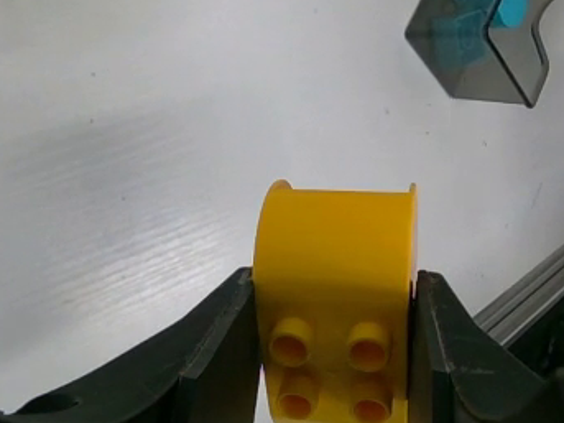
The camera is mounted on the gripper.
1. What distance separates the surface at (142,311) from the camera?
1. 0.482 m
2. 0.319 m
2. 0.319 m
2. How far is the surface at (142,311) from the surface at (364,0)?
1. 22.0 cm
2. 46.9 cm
1. 22.0 cm
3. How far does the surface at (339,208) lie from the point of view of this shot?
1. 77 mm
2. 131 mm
2. 131 mm
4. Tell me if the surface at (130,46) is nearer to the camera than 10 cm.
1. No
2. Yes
1. No
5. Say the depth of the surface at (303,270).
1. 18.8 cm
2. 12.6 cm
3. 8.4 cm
2. 12.6 cm
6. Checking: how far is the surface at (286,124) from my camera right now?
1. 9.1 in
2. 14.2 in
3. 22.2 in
2. 14.2 in
